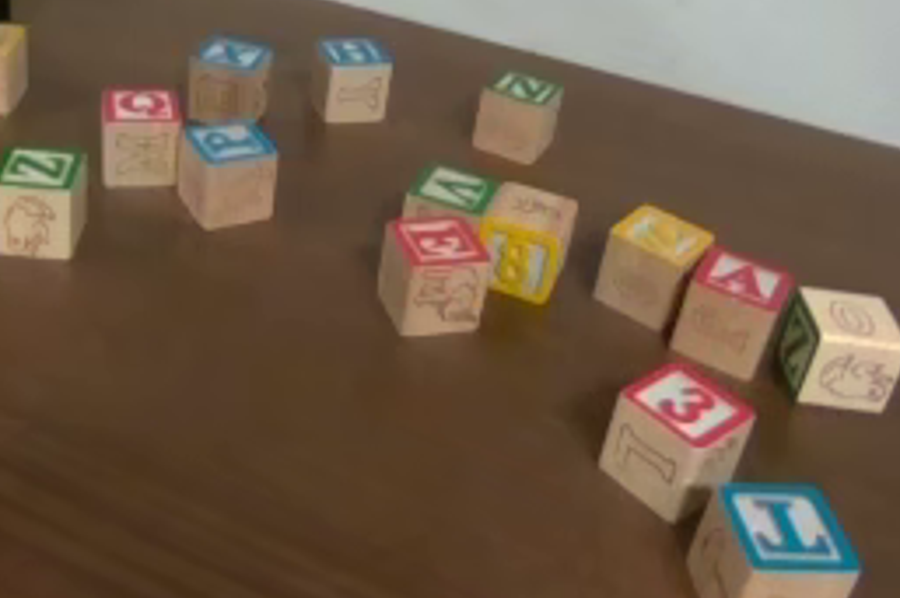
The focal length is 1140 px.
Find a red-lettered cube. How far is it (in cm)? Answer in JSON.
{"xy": [435, 260], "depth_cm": 39.1}
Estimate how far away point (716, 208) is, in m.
0.506
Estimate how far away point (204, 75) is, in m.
0.512
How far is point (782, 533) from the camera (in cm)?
29.6
